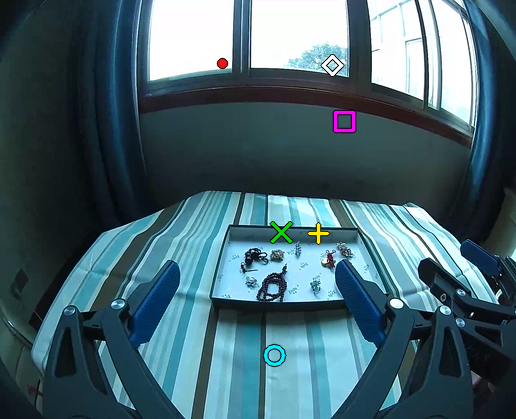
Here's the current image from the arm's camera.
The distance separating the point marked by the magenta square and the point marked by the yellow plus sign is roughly 57.6 centimetres.
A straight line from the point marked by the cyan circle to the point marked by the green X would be 28.9 centimetres long.
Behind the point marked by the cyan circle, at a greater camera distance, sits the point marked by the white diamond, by 50.9 centimetres.
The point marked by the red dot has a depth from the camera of 75.1 centimetres.
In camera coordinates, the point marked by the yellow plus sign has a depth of 47.5 centimetres.
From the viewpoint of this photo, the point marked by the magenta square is 75.5 centimetres away.
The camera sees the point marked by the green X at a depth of 47.7 centimetres.
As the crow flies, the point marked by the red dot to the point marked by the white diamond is 54.8 centimetres.
